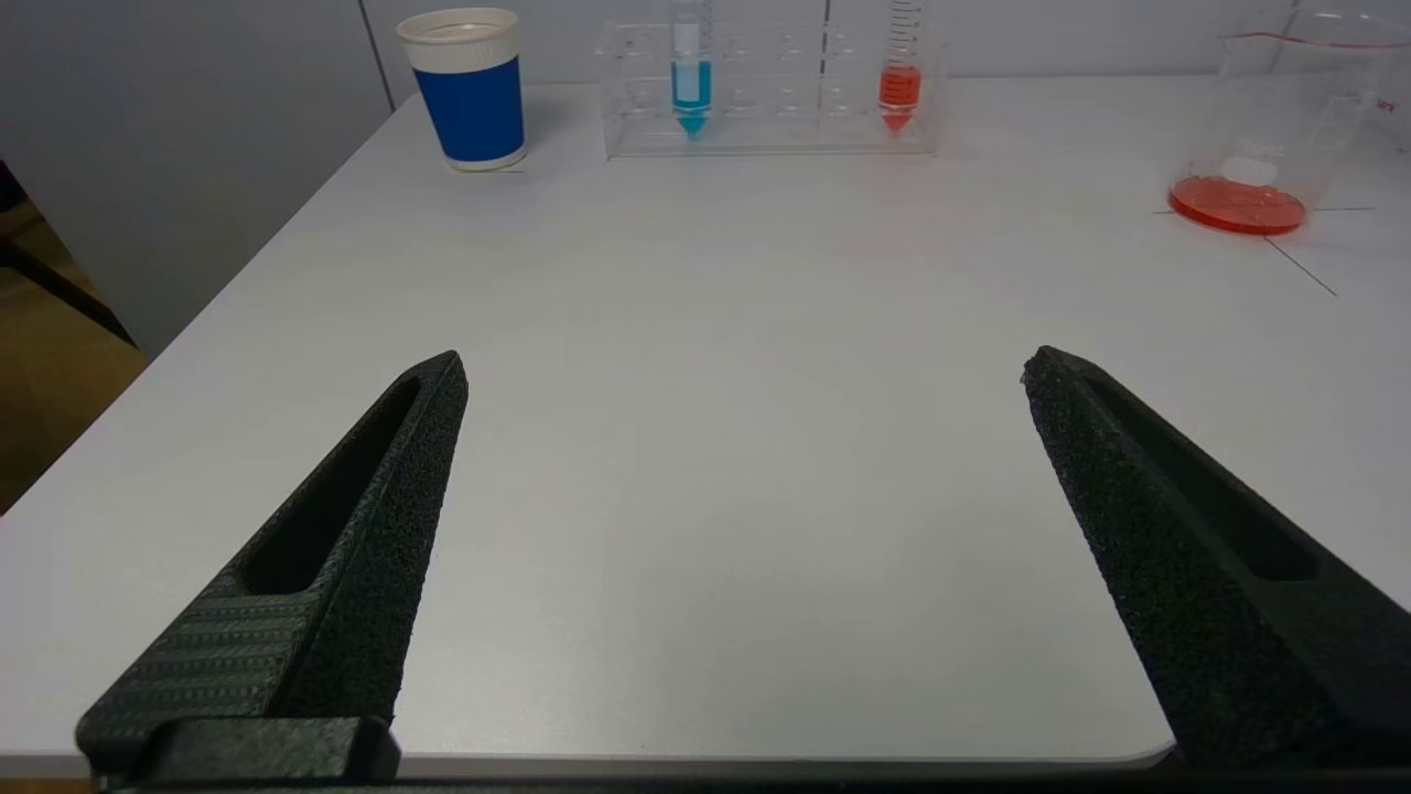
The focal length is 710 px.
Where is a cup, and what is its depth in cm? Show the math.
Position in the image: (463, 42)
Edges: (423, 92), (520, 86)
Span in pixels = √((520 - 423)² + (92 - 86)²) = 97 px
True span ≈ 6.4 cm
Distance from the camera = focal length × true span / span in pixels = 710 × 6.4 / 97 = 46.8 cm
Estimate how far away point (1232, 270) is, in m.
0.394
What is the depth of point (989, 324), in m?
0.361
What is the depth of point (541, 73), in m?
0.656
